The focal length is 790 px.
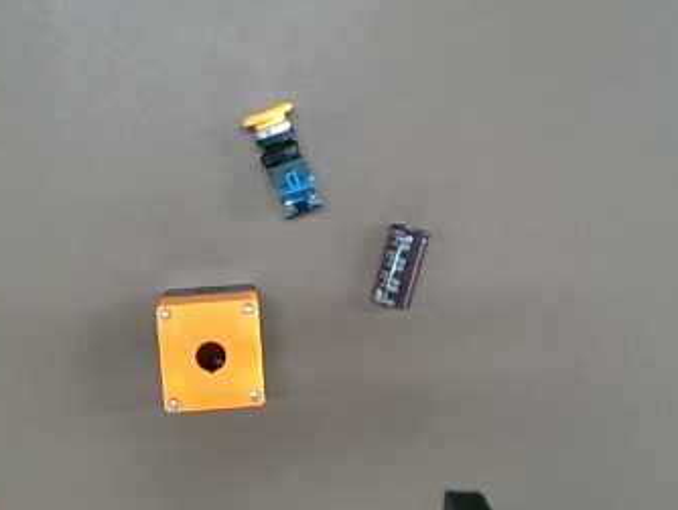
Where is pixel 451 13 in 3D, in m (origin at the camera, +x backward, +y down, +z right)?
(-0.599, -0.184, 0.085)

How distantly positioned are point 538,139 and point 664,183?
0.360ft

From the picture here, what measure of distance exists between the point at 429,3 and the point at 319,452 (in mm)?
363

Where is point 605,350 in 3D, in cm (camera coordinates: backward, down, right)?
(-66.1, 7.7, 21.5)

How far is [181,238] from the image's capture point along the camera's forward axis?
599 mm

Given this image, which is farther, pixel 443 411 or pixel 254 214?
pixel 443 411

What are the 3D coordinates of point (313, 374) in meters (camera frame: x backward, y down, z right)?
(-0.631, 0.095, -0.021)

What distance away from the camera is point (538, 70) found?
61.5cm

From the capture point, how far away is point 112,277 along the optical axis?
23.51 inches

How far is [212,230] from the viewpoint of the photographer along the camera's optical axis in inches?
23.68

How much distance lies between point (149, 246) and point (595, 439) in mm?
398

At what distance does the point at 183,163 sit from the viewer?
59.0 centimetres

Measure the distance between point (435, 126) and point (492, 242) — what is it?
0.336 feet

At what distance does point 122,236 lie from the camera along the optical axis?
0.593 meters

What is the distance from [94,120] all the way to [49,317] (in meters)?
0.157

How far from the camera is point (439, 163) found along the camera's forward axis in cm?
61.7

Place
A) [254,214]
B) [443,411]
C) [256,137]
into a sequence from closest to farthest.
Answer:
[256,137] → [254,214] → [443,411]

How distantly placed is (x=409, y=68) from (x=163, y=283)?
25.1cm

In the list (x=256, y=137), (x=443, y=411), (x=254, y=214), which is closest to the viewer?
(x=256, y=137)

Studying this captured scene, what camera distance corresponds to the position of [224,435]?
0.630 m

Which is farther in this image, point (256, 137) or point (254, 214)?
point (254, 214)

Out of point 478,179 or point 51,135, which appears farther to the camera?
point 478,179

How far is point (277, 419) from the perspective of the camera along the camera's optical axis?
0.634 meters
